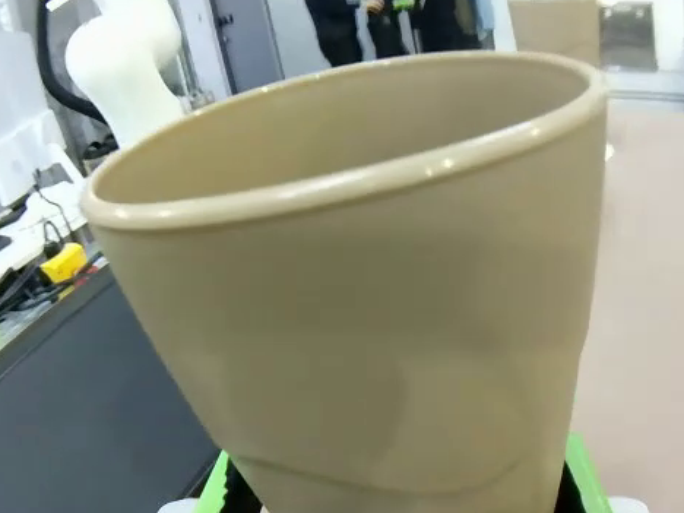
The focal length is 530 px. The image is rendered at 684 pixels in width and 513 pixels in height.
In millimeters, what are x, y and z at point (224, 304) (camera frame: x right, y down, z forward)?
(-14, 6, 63)

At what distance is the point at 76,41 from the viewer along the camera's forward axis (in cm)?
59.0

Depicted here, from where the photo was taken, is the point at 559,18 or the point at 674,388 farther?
the point at 559,18

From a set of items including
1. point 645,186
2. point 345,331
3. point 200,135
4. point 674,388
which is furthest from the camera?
point 645,186

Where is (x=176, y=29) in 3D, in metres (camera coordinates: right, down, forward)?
(-0.256, -0.344, 0.733)

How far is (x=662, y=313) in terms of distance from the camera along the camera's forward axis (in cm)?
24.2

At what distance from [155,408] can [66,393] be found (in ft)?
0.27

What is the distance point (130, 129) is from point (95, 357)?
455 millimetres

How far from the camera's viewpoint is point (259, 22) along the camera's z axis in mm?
4449

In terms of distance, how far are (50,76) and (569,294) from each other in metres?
0.84

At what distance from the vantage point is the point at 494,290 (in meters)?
0.06

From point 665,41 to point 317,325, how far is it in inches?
153.01

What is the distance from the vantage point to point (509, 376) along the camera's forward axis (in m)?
0.07

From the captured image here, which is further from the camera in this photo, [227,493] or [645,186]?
[645,186]

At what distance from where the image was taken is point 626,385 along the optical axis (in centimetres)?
20.7

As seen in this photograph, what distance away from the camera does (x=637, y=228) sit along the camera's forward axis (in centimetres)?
32.6

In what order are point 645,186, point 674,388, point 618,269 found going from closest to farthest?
point 674,388
point 618,269
point 645,186

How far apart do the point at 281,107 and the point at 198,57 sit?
15.410ft

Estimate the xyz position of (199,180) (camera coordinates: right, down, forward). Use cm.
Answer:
(-3.0, -1.6, 10.9)

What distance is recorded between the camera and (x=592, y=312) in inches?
10.19

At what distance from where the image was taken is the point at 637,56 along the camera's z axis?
3.07 m

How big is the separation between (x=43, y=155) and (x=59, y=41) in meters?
2.64

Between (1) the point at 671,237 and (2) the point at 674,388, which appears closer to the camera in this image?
(2) the point at 674,388
